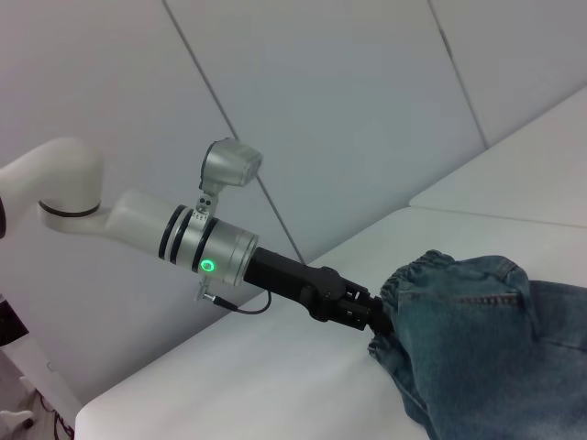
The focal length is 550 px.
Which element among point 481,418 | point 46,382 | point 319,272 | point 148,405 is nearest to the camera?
point 481,418

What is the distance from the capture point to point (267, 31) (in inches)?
31.41

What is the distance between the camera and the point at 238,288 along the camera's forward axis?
884mm

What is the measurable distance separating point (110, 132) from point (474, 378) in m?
0.565

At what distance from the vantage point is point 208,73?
78.5 cm

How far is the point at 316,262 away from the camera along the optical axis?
0.885 metres

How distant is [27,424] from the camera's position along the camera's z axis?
349.2 cm

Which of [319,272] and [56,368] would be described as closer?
[319,272]

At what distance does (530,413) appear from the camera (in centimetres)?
39.7

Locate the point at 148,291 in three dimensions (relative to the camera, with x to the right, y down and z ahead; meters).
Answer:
(-0.224, 0.103, 0.825)

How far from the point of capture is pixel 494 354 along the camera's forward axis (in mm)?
449

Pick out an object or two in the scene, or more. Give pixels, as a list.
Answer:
- gathered band (413, 274)
- green light (208, 266)

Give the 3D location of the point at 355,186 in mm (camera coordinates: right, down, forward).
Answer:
(90, -57, 892)

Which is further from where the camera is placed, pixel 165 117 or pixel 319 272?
pixel 165 117

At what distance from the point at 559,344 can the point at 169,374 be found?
50.9 centimetres

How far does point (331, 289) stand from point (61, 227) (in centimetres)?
25.3

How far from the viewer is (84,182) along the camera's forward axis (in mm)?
493

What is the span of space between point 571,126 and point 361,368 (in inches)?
22.94
